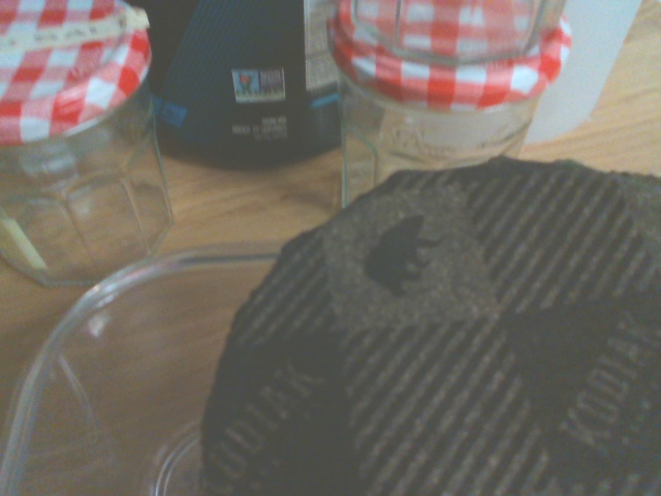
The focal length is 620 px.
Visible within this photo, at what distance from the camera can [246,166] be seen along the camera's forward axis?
0.908 feet

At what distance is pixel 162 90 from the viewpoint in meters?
0.253

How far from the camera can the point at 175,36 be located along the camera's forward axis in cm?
23.2

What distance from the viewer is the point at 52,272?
0.750ft
